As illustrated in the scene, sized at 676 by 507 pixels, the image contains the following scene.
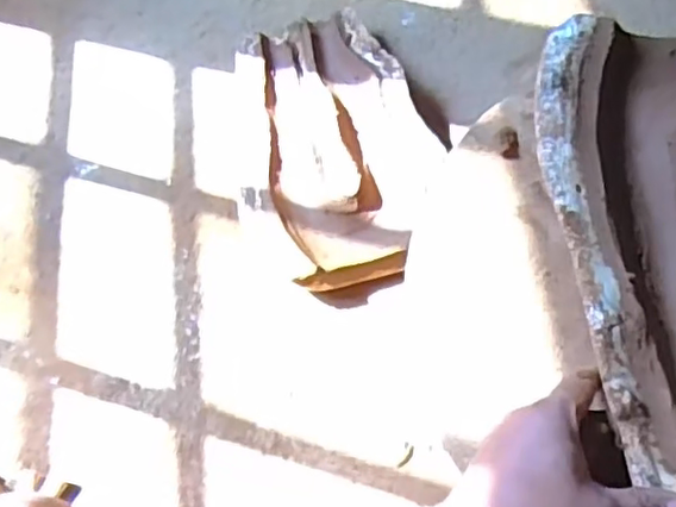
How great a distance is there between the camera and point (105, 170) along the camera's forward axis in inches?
35.67

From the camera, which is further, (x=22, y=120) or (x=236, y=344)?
(x=22, y=120)

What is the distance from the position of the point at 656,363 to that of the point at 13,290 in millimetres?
702

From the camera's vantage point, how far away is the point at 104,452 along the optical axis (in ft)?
2.54

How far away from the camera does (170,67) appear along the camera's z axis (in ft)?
3.15

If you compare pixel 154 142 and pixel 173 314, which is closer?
pixel 173 314

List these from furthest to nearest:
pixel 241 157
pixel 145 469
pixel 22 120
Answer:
pixel 22 120 > pixel 241 157 > pixel 145 469

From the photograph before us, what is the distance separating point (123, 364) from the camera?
81.4 cm

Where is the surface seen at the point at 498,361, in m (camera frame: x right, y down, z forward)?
(0.166, 0.111, 0.762)

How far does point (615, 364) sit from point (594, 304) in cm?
3.7

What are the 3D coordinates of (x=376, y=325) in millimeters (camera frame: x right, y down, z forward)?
(42, 77, 798)

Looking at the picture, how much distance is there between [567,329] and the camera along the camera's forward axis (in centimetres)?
49.7

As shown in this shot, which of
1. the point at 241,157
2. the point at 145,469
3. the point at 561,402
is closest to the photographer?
the point at 561,402

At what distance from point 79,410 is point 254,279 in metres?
0.23

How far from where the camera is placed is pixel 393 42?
938 millimetres

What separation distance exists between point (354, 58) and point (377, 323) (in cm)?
31.9

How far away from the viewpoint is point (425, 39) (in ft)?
3.07

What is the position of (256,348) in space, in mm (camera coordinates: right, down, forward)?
(-87, 101, 801)

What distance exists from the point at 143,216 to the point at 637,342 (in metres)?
0.61

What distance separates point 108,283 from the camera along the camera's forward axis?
2.795 ft

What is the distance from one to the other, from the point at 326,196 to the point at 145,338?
25.2 centimetres

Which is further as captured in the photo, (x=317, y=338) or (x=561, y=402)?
(x=317, y=338)

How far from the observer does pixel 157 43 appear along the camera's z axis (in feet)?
3.19
